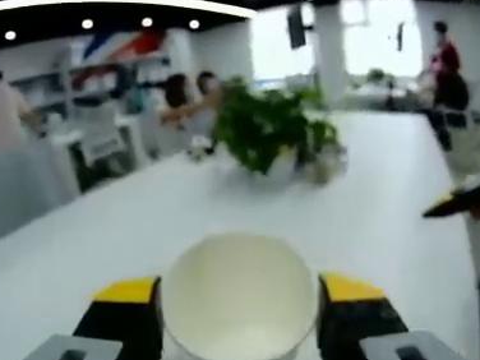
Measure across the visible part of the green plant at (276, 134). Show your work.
Physical size ≈ 22.1 cm
Opposite edges: (272, 164), (282, 91)
Apparent size = √((282 − 272)² + (164 − 91)²) = 74 px
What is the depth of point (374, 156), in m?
0.96
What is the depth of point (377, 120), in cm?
152.4
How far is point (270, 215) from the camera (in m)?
0.68
